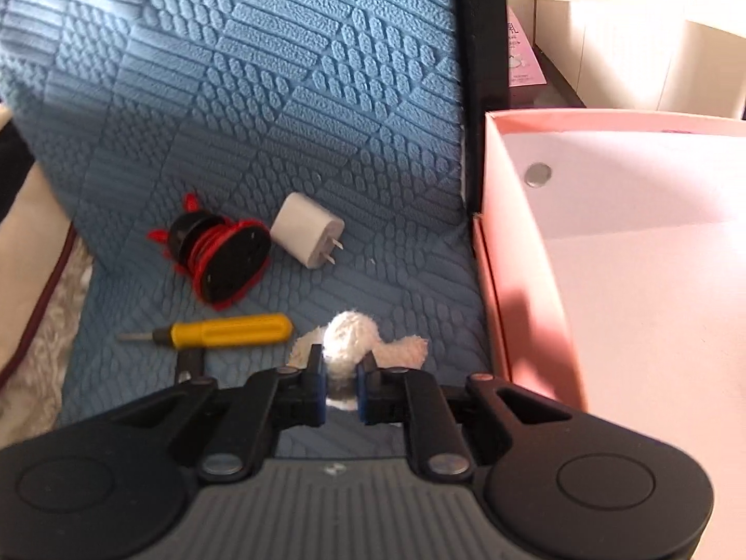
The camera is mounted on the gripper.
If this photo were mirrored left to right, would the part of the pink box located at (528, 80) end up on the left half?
yes

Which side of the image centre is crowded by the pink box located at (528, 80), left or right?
right

